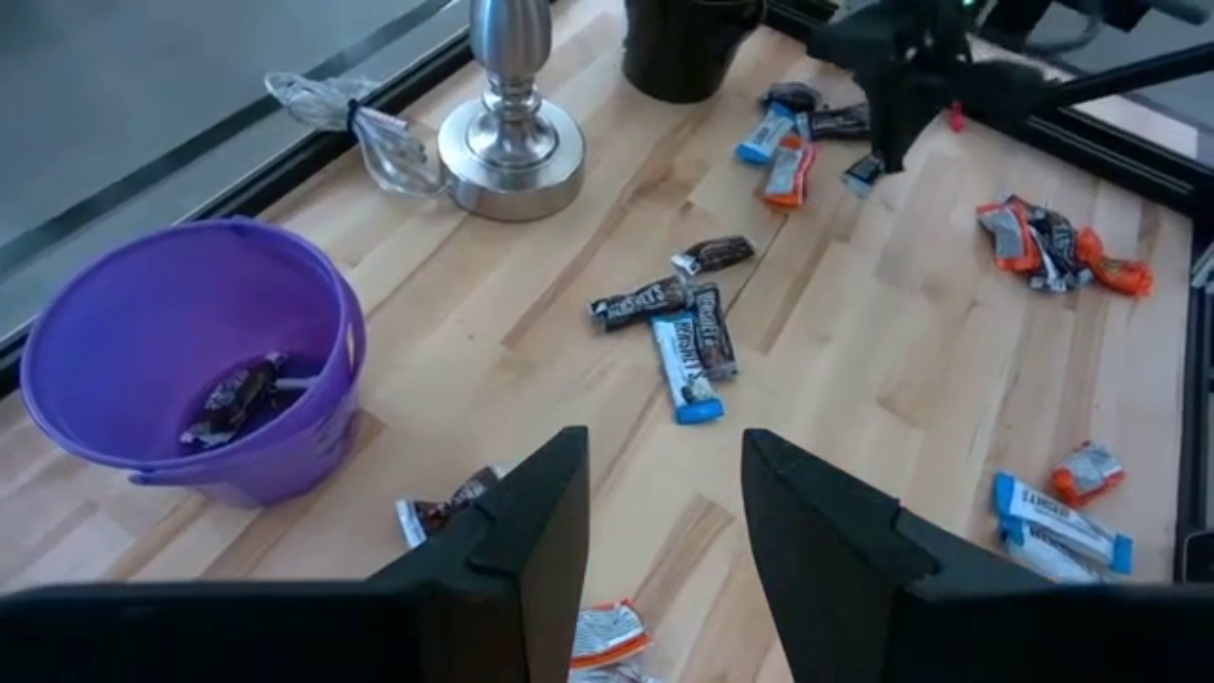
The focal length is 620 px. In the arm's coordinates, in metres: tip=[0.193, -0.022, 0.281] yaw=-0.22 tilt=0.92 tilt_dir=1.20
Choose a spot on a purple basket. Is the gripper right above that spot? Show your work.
Purple basket: at (133, 332)
Going straight down, the gripper lands at: (541, 642)
Offset right in the picture ≈ -0.246 m
Offset up in the picture ≈ 0.150 m
Picture right, in the arm's axes = (cos(yaw), sin(yaw)) = (cos(-0.22), sin(-0.22)) = (0.976, -0.218)
Picture up, in the arm's axes = (-sin(yaw), cos(yaw)) = (0.218, 0.976)
Move = offset right × picture right + offset up × picture up = -0.246 × (0.976, -0.218) + 0.150 × (0.218, 0.976) = (-0.207, 0.200) m
Target = tip + move = (0.193, -0.022) + (-0.207, 0.200) = (-0.014, 0.178) m
Length of the move = √((-0.207)² + 0.200²) = 0.288 m
Lined up (within 0.02 m)? 0.288 ≥ 0.02, so no
